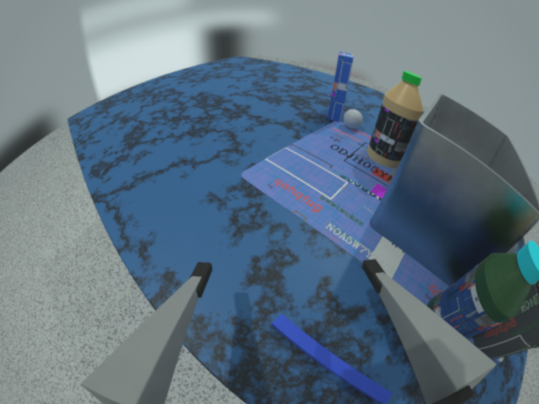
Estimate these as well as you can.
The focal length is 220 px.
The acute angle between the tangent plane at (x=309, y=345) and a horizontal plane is 1°.
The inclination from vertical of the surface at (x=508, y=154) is 0°.
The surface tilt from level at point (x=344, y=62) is 90°.
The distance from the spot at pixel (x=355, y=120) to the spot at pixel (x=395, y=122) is 11.9 centimetres.
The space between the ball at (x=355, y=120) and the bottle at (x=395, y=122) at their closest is 5.1 centimetres.
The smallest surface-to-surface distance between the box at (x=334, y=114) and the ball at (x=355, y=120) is 0.7 centimetres.
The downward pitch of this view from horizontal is 47°.
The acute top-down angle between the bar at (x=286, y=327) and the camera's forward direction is 49°.
